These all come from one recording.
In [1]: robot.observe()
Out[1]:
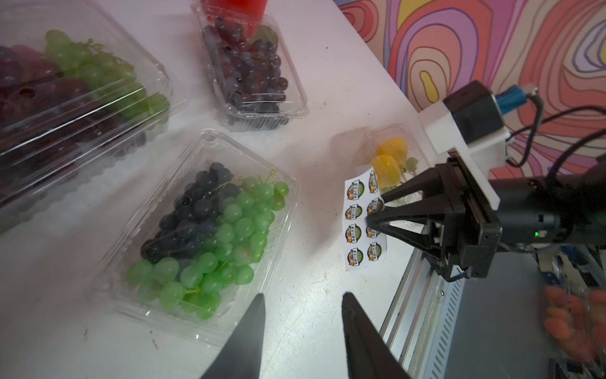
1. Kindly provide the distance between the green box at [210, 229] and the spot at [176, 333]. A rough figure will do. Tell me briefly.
Close to 0.10 m.
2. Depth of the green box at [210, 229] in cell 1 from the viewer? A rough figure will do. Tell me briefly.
Around 0.21 m.
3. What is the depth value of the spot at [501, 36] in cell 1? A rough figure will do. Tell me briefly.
Around 0.50 m.
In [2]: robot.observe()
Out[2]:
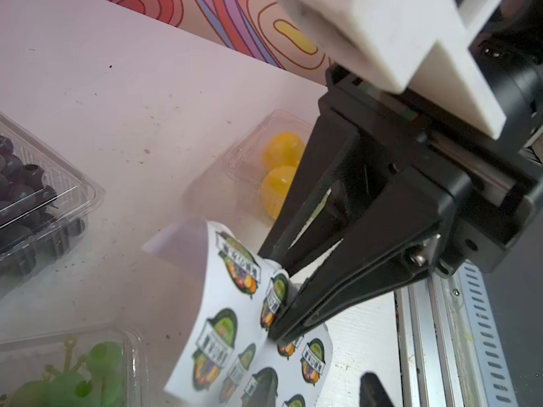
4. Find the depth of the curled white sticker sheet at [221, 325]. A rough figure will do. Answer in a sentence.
Its depth is about 0.10 m.
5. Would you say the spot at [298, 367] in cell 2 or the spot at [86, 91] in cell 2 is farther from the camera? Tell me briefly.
The spot at [86, 91] in cell 2.
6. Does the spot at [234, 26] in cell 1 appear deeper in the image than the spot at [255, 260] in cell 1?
Yes.
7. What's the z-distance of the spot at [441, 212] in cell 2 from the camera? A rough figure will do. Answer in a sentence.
Its depth is about 0.11 m.
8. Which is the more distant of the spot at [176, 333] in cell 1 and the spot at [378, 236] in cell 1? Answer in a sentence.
The more distant is the spot at [378, 236] in cell 1.
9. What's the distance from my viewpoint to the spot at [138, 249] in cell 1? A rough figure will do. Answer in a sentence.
The spot at [138, 249] in cell 1 sits about 0.22 m away.
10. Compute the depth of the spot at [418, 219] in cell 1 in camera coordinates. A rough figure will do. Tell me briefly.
0.22 m.
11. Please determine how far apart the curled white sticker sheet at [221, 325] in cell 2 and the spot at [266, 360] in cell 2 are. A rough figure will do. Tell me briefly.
Close to 0.04 m.
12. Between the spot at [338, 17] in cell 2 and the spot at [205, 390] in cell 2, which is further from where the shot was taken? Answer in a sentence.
The spot at [205, 390] in cell 2 is deeper.
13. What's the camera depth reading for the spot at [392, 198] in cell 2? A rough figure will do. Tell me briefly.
About 0.12 m.
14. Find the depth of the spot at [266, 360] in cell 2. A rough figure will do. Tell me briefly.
About 0.13 m from the camera.
